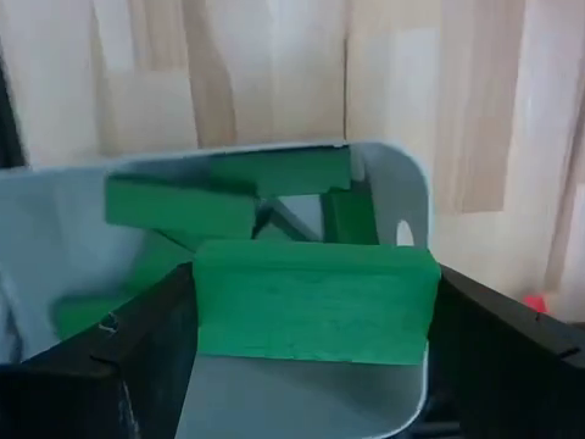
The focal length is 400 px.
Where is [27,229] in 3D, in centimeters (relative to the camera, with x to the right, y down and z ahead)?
(-13.7, 0.5, 20.0)

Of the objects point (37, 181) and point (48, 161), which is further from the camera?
point (48, 161)

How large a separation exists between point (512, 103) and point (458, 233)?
7.9 cm

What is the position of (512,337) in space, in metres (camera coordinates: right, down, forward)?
(0.040, 0.021, 0.072)

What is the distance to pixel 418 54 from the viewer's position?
0.212 m

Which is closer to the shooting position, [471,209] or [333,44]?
[333,44]

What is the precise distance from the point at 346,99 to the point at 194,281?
0.512 ft

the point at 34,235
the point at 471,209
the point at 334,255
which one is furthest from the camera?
the point at 471,209

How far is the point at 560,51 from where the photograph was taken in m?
0.214

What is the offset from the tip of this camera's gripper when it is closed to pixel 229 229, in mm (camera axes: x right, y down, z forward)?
(-40, -12, 98)

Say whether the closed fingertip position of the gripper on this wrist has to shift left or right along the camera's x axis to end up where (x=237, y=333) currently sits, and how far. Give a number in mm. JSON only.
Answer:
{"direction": "left", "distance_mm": 21}

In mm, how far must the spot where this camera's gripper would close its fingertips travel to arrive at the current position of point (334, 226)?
111

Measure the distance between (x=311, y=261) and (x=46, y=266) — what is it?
18.4 centimetres

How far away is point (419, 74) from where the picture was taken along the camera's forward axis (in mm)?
215

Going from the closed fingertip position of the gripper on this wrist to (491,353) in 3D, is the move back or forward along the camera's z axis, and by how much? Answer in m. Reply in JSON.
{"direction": "back", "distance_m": 0.031}

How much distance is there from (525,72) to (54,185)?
0.878 ft

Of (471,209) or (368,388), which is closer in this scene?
(368,388)

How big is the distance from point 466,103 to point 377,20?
6.7cm

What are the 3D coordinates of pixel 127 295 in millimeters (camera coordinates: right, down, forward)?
(-97, 45, 231)

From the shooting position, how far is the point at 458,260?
249mm

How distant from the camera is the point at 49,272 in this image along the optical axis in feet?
0.703

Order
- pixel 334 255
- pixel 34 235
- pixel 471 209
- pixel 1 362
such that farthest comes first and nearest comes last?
pixel 471 209, pixel 34 235, pixel 1 362, pixel 334 255

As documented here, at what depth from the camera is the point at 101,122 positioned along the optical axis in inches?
8.50

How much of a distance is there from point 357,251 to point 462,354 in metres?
0.032

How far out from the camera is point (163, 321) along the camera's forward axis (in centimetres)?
7.7

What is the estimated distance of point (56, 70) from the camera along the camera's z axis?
207mm

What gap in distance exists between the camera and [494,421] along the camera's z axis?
7.9 centimetres
